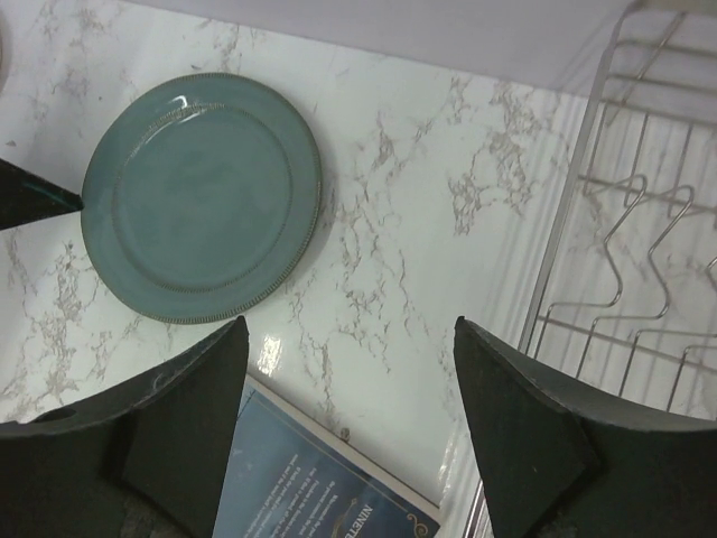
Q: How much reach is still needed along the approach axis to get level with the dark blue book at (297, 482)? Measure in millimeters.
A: 10 millimeters
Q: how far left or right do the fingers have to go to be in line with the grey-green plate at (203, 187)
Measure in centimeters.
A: 13.4 centimeters left
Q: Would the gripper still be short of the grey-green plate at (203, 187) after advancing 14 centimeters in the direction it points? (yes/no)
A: yes
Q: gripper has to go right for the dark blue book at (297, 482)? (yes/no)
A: no
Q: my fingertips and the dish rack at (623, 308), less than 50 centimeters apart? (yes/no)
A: yes
